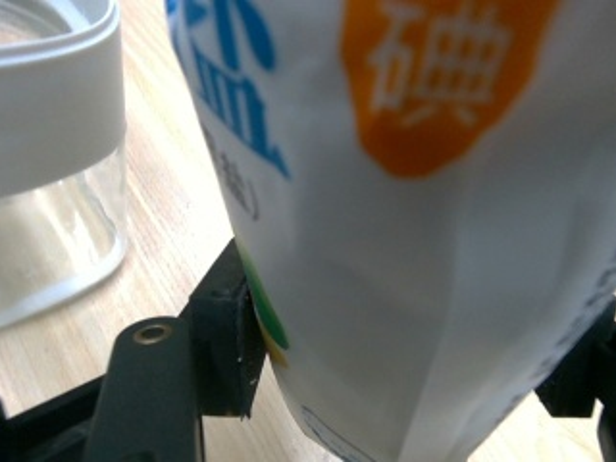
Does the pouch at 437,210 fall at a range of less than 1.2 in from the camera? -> no
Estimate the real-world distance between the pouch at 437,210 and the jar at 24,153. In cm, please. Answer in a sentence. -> Going straight from the pouch at 437,210 to the jar at 24,153 covers 9.3 cm.
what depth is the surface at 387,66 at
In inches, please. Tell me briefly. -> The surface at 387,66 sits 1.4 in from the camera.
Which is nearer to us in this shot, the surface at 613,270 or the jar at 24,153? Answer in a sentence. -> Between the jar at 24,153 and the surface at 613,270, the nearer to the camera turns out to be the surface at 613,270.
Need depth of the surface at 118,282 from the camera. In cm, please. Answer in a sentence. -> Along the camera's viewing axis, the surface at 118,282 is 16.8 cm out.
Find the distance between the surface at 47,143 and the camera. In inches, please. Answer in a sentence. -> In camera coordinates, the surface at 47,143 has a depth of 3.9 in.
